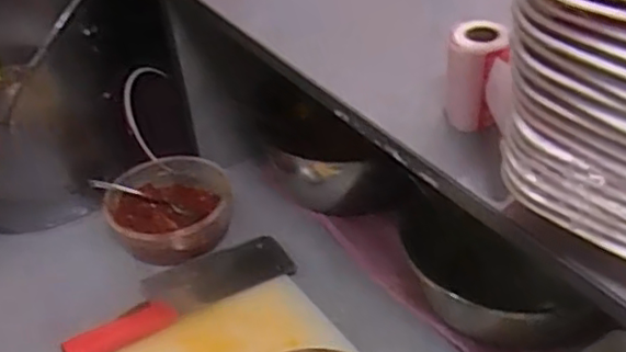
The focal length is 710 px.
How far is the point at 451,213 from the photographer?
85.1 cm

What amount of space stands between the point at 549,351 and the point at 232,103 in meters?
0.554

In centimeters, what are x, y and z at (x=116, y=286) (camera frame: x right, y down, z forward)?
(-25.1, 14.3, 91.9)

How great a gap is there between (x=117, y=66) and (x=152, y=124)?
0.098 m

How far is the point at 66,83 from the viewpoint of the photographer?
969 mm

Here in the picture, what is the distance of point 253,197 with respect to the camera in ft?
3.411

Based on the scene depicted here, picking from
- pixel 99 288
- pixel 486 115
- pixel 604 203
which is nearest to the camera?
pixel 604 203

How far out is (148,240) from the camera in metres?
0.909

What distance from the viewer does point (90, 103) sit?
98.5 cm

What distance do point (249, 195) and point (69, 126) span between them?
0.259 meters

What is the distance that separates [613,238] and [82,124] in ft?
2.450

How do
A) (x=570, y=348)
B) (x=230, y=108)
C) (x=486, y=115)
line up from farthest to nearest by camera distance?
(x=230, y=108), (x=570, y=348), (x=486, y=115)

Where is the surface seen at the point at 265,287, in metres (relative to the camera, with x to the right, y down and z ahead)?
(-0.059, 0.141, 0.886)

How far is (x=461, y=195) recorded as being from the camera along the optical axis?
22.49 inches

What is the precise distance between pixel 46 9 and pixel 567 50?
2.825 feet

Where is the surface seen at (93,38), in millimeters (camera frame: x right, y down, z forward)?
(-277, -172, 930)

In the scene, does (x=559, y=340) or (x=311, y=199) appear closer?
(x=559, y=340)

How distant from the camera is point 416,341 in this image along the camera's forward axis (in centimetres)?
84.7

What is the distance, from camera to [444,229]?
2.833 ft

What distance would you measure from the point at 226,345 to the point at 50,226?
316mm

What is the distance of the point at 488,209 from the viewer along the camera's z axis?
21.37 inches

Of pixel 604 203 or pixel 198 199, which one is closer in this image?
pixel 604 203

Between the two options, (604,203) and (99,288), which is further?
(99,288)
